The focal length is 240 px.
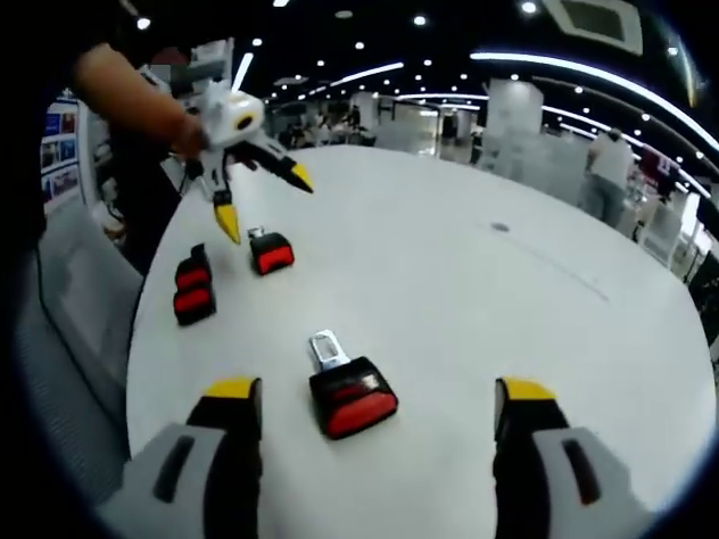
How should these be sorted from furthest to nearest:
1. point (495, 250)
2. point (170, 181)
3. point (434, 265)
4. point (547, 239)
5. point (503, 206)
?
point (170, 181) > point (503, 206) > point (547, 239) > point (495, 250) > point (434, 265)

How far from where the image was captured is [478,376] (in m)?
0.168

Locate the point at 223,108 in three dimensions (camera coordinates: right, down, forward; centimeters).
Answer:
(-15.5, -18.3, 19.4)

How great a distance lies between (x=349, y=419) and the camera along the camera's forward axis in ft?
0.417

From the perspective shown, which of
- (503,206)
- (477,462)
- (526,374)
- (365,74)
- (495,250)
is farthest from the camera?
(365,74)

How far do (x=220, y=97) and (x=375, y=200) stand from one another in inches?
15.30

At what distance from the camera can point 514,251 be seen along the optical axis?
339mm

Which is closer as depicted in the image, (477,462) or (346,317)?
(477,462)

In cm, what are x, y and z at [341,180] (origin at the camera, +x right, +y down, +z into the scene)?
(-5.4, -27.1, 69.3)

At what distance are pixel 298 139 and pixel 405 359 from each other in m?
5.755

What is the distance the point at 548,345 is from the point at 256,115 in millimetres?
428

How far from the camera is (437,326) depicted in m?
0.218

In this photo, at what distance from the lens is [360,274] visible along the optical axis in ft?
0.949

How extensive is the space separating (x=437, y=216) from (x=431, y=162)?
737 millimetres

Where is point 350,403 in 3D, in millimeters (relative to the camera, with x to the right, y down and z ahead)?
(-6, 82, 132)

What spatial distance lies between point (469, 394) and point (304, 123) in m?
6.097

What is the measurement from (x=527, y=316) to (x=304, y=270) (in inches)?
10.90

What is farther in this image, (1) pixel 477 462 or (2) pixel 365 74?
(2) pixel 365 74

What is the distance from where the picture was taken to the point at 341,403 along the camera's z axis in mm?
131

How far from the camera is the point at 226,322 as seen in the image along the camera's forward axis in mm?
222

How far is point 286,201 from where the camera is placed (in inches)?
21.11

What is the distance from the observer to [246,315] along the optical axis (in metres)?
0.231

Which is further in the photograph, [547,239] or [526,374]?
[547,239]
